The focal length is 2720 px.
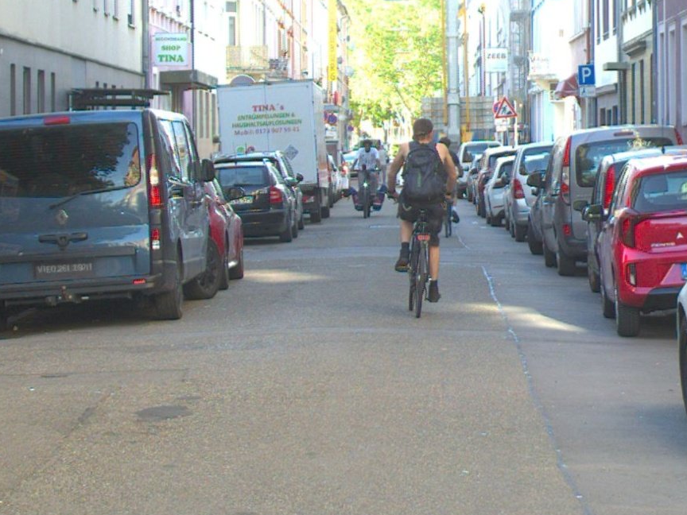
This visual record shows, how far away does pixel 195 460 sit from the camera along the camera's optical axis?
1315 centimetres

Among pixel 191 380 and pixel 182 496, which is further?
pixel 191 380

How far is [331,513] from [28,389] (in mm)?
6052

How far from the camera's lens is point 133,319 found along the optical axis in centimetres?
2407

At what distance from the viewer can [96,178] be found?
2452cm

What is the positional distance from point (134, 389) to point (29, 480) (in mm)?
4579

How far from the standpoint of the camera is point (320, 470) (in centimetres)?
1263

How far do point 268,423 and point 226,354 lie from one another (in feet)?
15.8

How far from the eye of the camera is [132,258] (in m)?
24.3

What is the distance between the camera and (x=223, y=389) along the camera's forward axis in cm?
1679

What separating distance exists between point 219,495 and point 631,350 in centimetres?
886

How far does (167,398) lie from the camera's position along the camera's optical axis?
16299mm

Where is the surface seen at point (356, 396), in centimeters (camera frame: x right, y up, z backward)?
(8, -81, -1612)

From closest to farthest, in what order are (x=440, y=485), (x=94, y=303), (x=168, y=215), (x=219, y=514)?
1. (x=219, y=514)
2. (x=440, y=485)
3. (x=168, y=215)
4. (x=94, y=303)

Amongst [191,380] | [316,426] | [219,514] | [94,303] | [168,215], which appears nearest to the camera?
[219,514]

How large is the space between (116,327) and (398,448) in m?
9.66

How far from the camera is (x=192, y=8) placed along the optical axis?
234 feet

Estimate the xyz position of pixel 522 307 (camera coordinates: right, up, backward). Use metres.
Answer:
(1.66, -0.47, -25.19)

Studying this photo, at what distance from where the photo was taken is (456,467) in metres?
12.7

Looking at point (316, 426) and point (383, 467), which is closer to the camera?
point (383, 467)

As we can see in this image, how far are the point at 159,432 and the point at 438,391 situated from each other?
265cm

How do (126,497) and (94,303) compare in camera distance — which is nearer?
(126,497)

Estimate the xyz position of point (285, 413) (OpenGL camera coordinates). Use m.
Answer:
(-0.32, -0.86, -15.20)
